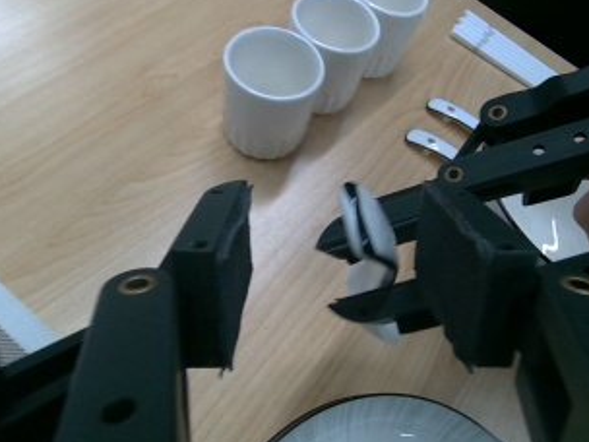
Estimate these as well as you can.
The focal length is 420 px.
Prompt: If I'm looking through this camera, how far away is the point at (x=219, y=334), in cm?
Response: 8.3 cm.

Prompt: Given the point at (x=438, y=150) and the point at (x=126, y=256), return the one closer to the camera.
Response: The point at (x=126, y=256).

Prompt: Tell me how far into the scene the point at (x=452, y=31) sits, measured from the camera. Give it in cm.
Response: 41.0 cm.

